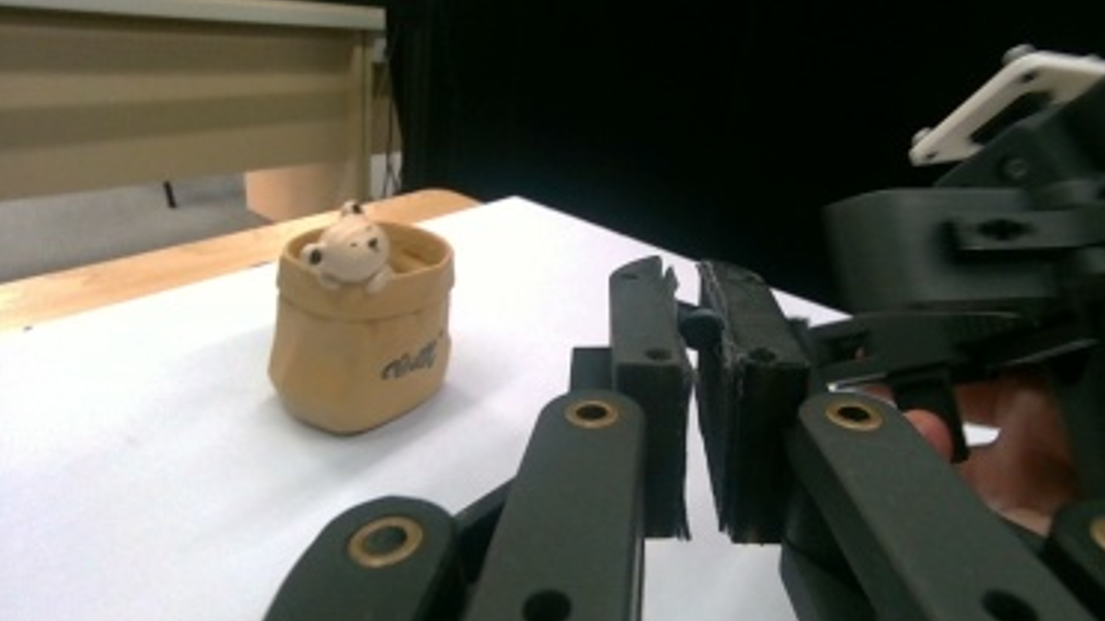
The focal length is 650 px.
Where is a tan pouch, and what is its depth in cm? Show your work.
Pixel: (360, 346)
Opposite edges: (276, 324), (445, 331)
Apparent size = √((445 − 276)² + (331 − 324)²) = 169 px
Real size ≈ 7.3 cm
Depth = focal length × real size / apparent size = 650 × 7.3 / 169 = 28.1 cm
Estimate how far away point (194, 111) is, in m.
1.433
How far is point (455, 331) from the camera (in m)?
0.395
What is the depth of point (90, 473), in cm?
25.1
